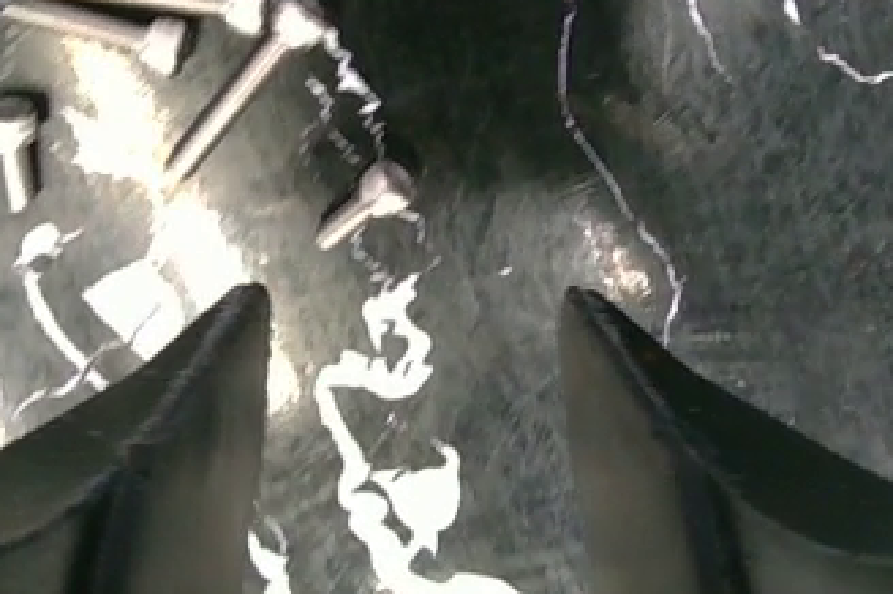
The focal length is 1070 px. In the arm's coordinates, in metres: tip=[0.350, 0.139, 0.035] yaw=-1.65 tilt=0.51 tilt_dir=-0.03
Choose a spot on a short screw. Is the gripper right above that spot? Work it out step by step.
Short screw: at (387, 186)
Spot straight below the gripper: (417, 238)
Offset right in the image ≈ -0.005 m
Offset up in the image ≈ 0.010 m
Image right, in the arm's axes = (cos(yaw), sin(yaw)) = (cos(-1.65), sin(-1.65)) = (-0.079, -0.997)
Image up, in the arm's axes = (-sin(yaw), cos(yaw)) = (0.997, -0.079)
Move = offset right × image right + offset up × image up = -0.005 × (-0.079, -0.997) + 0.010 × (0.997, -0.079) = (0.010, 0.004) m
Target = tip + move = (0.350, 0.139) + (0.010, 0.004) = (0.360, 0.143) m
Length of the move = √(0.010² + 0.004²) = 0.011 m
Lined up (within 0.02 m)? 0.011 < 0.02, so yes
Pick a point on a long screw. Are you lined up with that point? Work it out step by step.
Long screw: at (240, 4)
Spot straight below the gripper: (417, 238)
Offset right in the image ≈ -0.025 m
Offset up in the image ≈ 0.040 m
Image right, in the arm's axes = (cos(yaw), sin(yaw)) = (cos(-1.65), sin(-1.65)) = (-0.079, -0.997)
Image up, in the arm's axes = (-sin(yaw), cos(yaw)) = (0.997, -0.079)
Move = offset right × image right + offset up × image up = -0.025 × (-0.079, -0.997) + 0.040 × (0.997, -0.079) = (0.042, 0.022) m
Target = tip + move = (0.350, 0.139) + (0.042, 0.022) = (0.392, 0.161) m
Length of the move = √(0.042² + 0.022²) = 0.047 m
Lined up (within 0.02 m)? 0.047 ≥ 0.02, so no
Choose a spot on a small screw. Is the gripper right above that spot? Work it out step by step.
Small screw: at (12, 118)
Spot straight below the gripper: (417, 238)
Offset right in the image ≈ -0.061 m
Offset up in the image ≈ 0.022 m
Image right, in the arm's axes = (cos(yaw), sin(yaw)) = (cos(-1.65), sin(-1.65)) = (-0.079, -0.997)
Image up, in the arm's axes = (-sin(yaw), cos(yaw)) = (0.997, -0.079)
Move = offset right × image right + offset up × image up = -0.061 × (-0.079, -0.997) + 0.022 × (0.997, -0.079) = (0.027, 0.059) m
Target = tip + move = (0.350, 0.139) + (0.027, 0.059) = (0.377, 0.198) m
Length of the move = √(0.027² + 0.059²) = 0.065 m
Lined up (within 0.02 m)? 0.065 ≥ 0.02, so no
